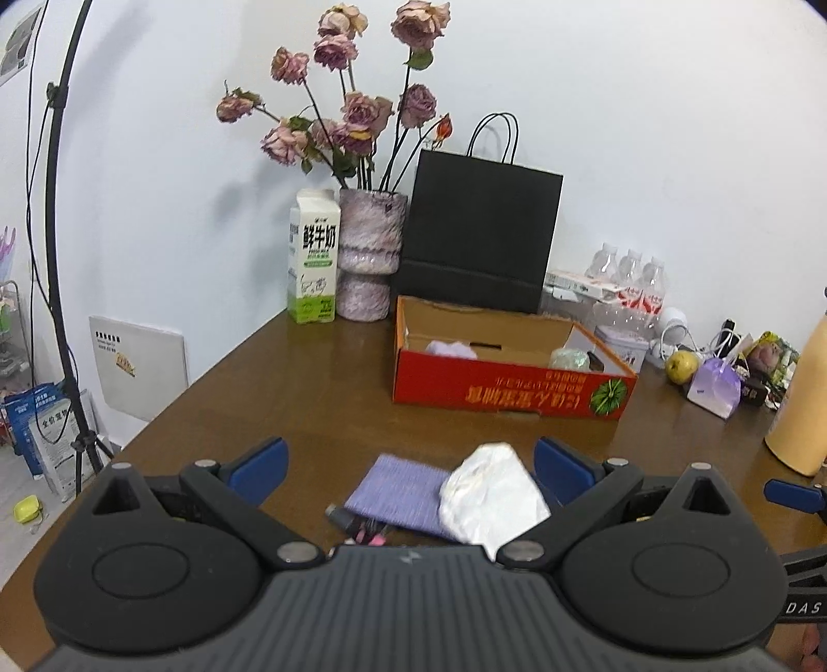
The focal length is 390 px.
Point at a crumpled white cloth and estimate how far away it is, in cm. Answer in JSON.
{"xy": [491, 497], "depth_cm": 26.9}
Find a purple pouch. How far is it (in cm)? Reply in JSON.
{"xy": [398, 494], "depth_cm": 30.3}
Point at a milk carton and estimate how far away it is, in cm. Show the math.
Location: (313, 259)
Opposite edges: (288, 255), (337, 257)
Span in pixels = √((337 - 288)² + (257 - 255)²) = 49 px
Real span ≈ 8.5 cm
Distance = focal length × real span / span in pixels = 390 × 8.5 / 49 = 67.7 cm
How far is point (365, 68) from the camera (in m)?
0.630
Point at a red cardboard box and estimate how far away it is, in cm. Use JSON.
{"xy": [512, 388], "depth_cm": 45.2}
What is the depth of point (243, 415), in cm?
38.6
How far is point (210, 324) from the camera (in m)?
0.869
